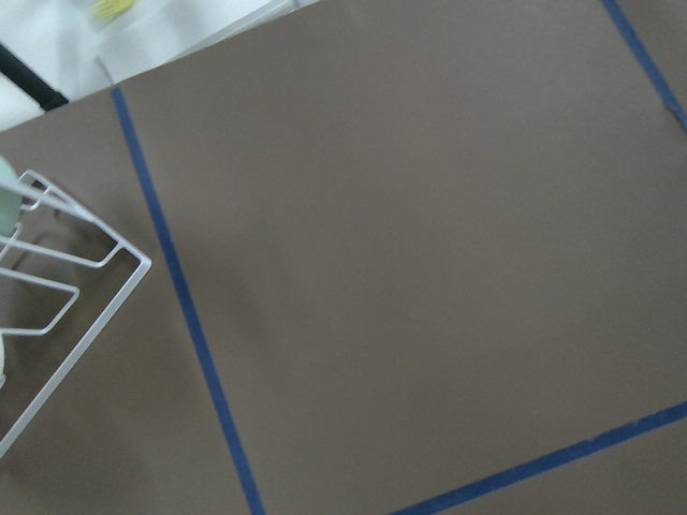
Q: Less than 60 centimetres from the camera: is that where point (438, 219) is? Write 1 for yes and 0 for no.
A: 1
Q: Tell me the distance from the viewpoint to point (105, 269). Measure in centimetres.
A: 38.8 centimetres.
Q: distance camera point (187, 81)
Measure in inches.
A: 16.2 inches.
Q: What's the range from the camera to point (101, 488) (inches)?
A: 14.3 inches.
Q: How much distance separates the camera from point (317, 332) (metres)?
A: 0.367 metres.
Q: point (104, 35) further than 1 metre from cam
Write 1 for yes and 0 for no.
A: 0
